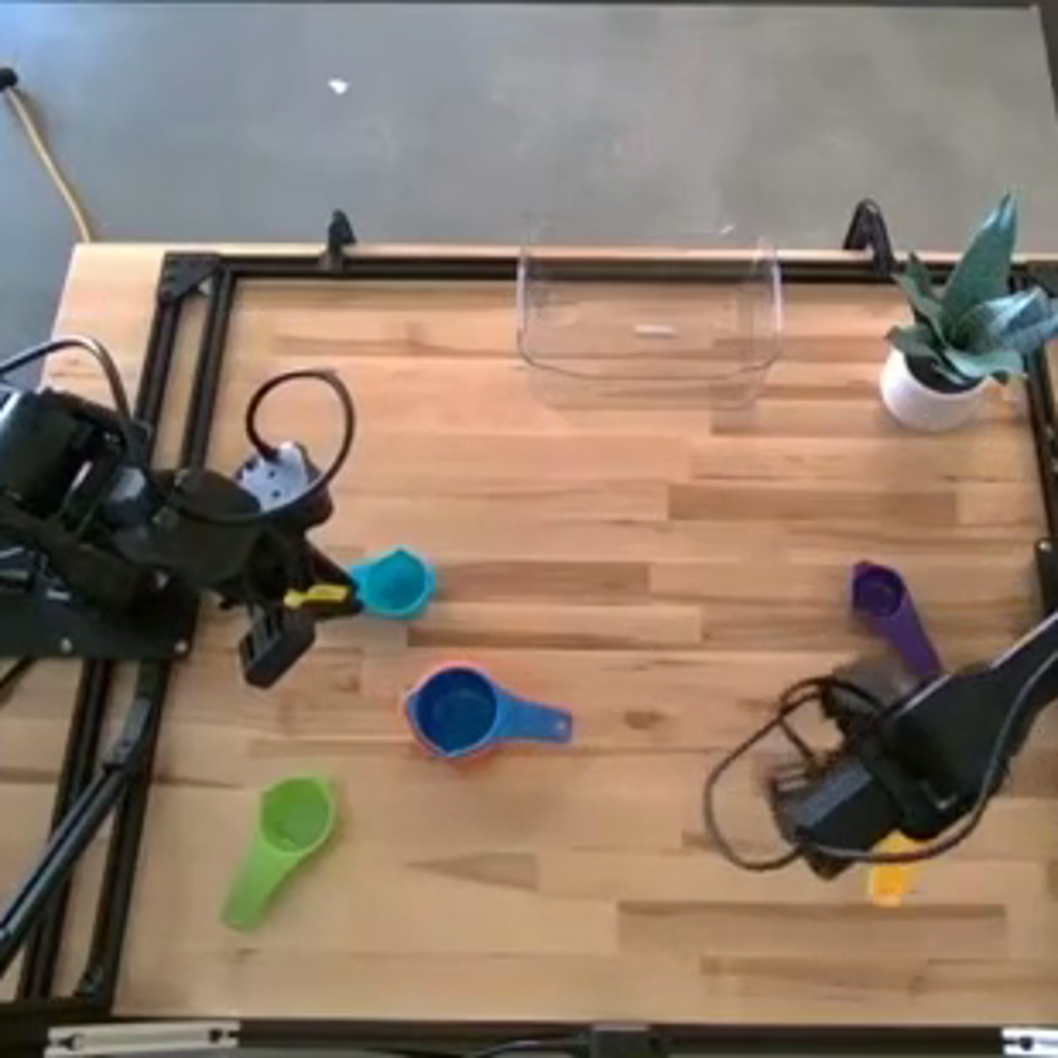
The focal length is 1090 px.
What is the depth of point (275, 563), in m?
0.717
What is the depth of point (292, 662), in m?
0.688
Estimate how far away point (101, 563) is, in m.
0.901
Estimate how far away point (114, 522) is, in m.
0.632
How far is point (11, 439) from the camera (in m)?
0.619
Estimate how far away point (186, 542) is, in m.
0.608
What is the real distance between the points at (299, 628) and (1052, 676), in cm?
46.1
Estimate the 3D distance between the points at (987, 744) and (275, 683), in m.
0.445
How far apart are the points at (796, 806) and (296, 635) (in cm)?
34.6
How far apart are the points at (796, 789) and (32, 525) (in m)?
0.558
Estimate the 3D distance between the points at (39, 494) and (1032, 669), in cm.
59.4
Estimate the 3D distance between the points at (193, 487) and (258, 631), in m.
0.124
